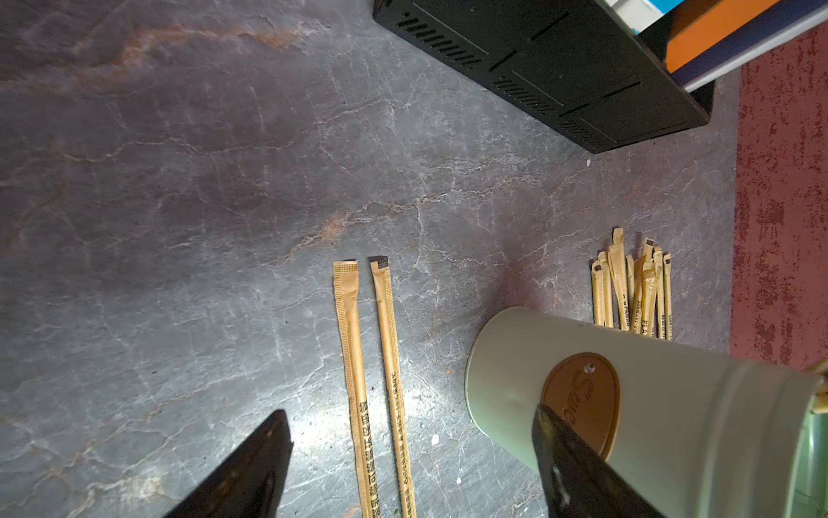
Does the TCP fall short of the brown leather-like oval label at pixel (582, 391) after 0.02 metres along its heading?
A) No
B) Yes
B)
Lateral shift needed to align the end effector with the brown leather-like oval label at pixel (582, 391)?
A) 0.092 metres to the left
B) 0.092 metres to the right
B)
